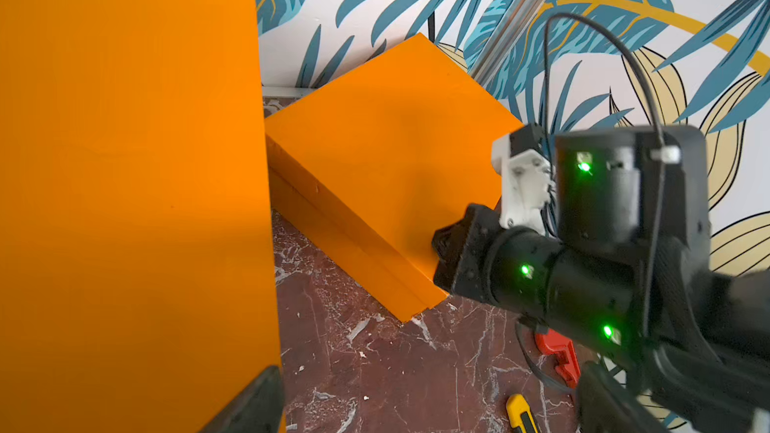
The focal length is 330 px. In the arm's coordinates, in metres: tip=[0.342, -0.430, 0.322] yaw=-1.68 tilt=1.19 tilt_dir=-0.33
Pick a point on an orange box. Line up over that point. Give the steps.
Orange box: at (380, 147)
Spot straight below the gripper: (353, 406)
Gap right in the picture: about 0.031 m
Gap up in the picture: about 0.253 m
Picture right, in the arm's axes = (cos(yaw), sin(yaw)) = (cos(-1.68), sin(-1.68)) = (-0.109, -0.994)
Picture up, in the arm's axes = (-sin(yaw), cos(yaw)) = (0.994, -0.109)
Move = gap right * picture right + gap up * picture up = 0.031 * (-0.109, -0.994) + 0.253 * (0.994, -0.109) = (0.248, -0.058) m
Goal = tip + move = (0.342, -0.430) + (0.248, -0.058) = (0.590, -0.488) m
Distance to move = sqrt(0.248^2 + (-0.058)^2) = 0.255 m
Already lined up (within 0.02 m)? 0.255 >= 0.02, so no
